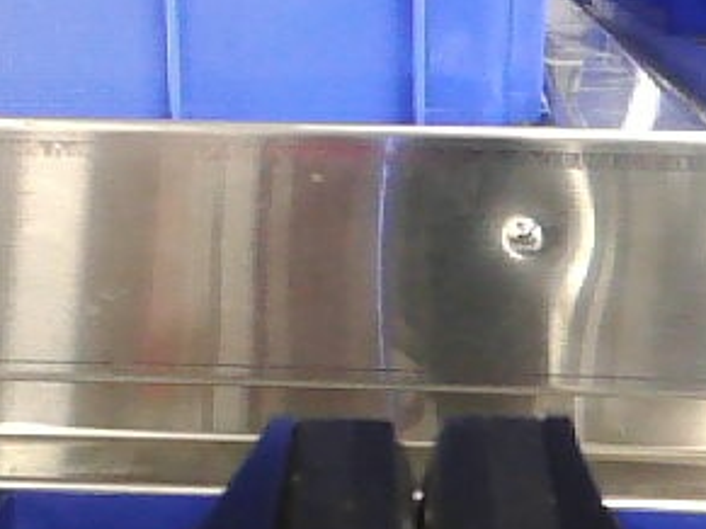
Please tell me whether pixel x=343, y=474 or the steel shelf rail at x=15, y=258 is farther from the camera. the steel shelf rail at x=15, y=258
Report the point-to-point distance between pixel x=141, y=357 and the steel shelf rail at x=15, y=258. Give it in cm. around 4 centimeters
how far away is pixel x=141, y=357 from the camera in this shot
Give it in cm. around 31 centimeters
